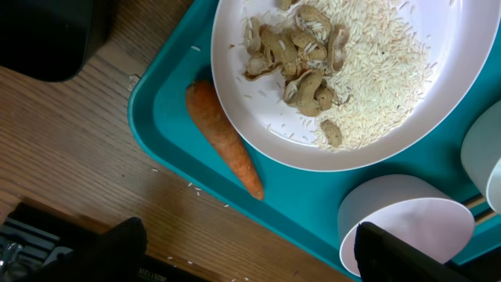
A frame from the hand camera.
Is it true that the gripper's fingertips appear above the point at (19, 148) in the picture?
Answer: No.
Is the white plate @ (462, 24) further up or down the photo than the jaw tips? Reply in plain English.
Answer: In the photo, the white plate @ (462, 24) appears further up.
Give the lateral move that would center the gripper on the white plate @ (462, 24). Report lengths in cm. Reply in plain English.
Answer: Lining my fingers up with the white plate @ (462, 24) takes a sideways move of 14.5cm right.
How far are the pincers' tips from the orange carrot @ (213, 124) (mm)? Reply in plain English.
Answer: From the fingertips, the distance to the orange carrot @ (213, 124) comes to 103mm.
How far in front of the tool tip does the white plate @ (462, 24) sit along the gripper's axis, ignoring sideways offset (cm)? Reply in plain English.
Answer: Projected onto the approach axis, the distance from the fingertips to the white plate @ (462, 24) comes to 12.0cm.
